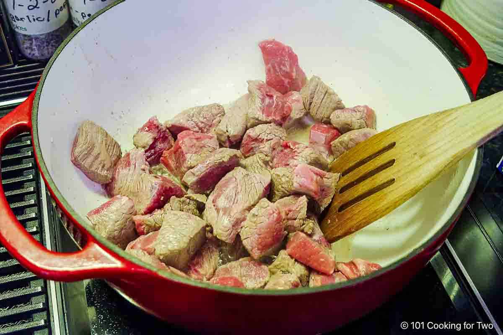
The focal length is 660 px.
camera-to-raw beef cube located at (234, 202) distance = 39.1 centimeters
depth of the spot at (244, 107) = 45.9 centimeters
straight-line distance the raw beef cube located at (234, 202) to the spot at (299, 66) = 13.8 centimeters
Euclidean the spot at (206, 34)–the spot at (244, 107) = 6.3 centimeters
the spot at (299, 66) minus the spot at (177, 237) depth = 11.3 centimeters
